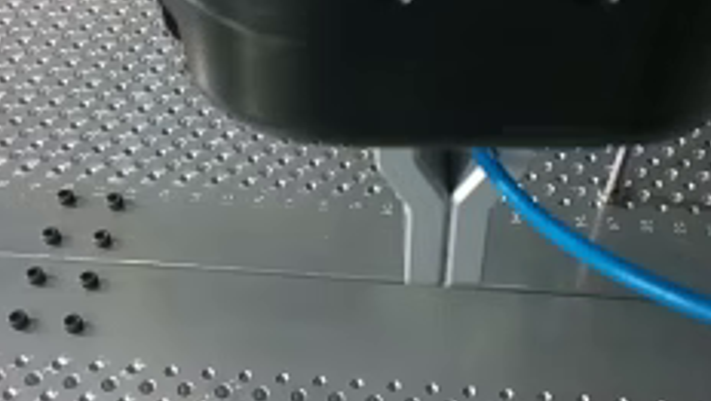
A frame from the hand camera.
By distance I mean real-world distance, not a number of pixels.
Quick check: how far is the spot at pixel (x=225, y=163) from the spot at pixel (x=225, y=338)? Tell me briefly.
approx 0.133 metres
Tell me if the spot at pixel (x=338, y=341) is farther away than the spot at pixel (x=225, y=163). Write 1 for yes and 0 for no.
0
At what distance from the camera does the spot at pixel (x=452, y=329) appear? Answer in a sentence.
It's about 0.518 metres away.
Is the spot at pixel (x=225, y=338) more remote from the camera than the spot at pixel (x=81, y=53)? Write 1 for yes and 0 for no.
0
